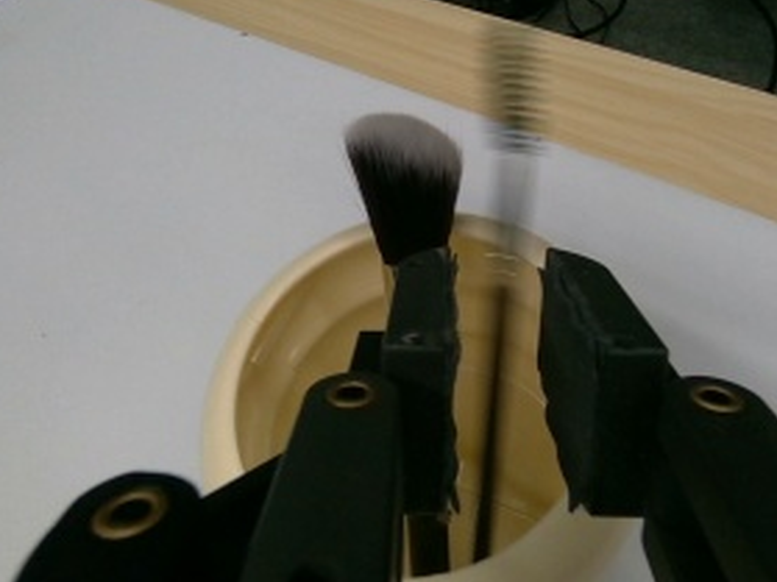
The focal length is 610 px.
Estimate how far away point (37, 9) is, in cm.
41.2
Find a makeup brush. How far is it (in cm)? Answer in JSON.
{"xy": [405, 182], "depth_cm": 13.2}
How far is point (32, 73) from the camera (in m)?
0.376
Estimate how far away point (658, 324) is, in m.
0.232
